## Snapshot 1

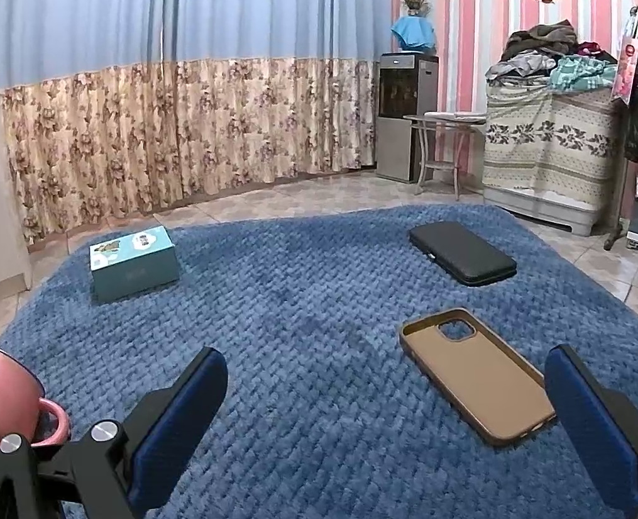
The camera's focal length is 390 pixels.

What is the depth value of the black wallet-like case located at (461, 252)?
46.0 cm.
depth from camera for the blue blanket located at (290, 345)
I'd estimate 34.0 cm.
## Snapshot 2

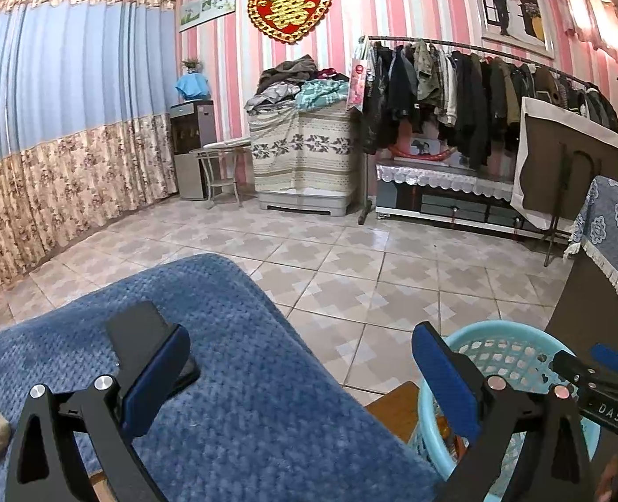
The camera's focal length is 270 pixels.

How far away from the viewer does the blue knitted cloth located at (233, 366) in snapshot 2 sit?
Around 25.4 cm.
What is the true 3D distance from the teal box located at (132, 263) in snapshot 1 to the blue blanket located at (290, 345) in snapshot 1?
About 21.7 cm.
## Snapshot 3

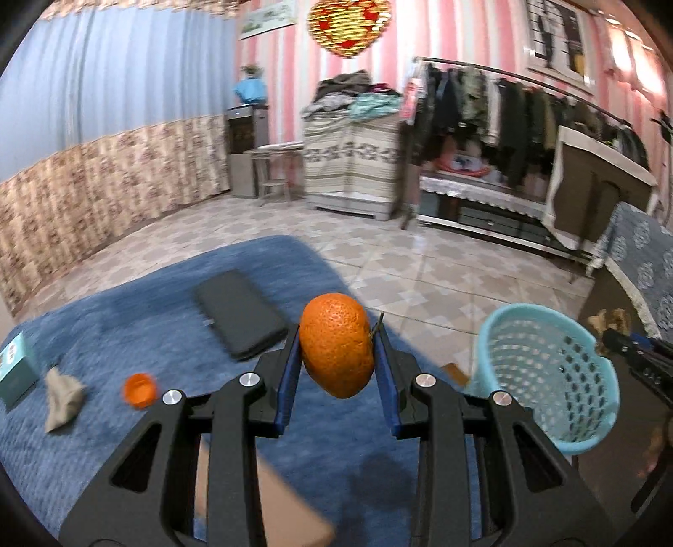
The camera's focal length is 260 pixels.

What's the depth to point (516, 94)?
Depth: 114.2 cm.
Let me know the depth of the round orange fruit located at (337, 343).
9.5 cm or so.
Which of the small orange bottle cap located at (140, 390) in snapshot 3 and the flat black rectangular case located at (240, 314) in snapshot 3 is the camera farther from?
The flat black rectangular case is further away.
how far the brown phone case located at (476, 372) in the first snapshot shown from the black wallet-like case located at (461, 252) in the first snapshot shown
Roughly 20.9 cm.
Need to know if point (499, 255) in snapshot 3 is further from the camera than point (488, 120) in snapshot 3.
Yep
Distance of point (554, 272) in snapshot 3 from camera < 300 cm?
Yep
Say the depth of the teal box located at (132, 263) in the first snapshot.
41.6 cm or so.
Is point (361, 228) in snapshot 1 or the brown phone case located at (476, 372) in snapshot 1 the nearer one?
The brown phone case located at (476, 372) in snapshot 1 is closer to the camera.
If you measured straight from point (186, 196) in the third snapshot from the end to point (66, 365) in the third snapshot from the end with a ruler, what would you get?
I'd say 235.0 cm.
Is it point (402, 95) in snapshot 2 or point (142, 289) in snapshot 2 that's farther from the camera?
point (402, 95) in snapshot 2
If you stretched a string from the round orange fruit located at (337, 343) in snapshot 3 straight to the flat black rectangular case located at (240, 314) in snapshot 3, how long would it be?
Estimated: 23.0 cm.
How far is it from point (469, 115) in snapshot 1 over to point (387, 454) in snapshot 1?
roughly 266.2 cm
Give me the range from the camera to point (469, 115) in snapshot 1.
I'd say 242.6 cm.
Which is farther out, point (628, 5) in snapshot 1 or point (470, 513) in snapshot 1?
It would be point (628, 5) in snapshot 1.
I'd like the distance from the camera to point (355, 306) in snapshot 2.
That's 111.0 cm.
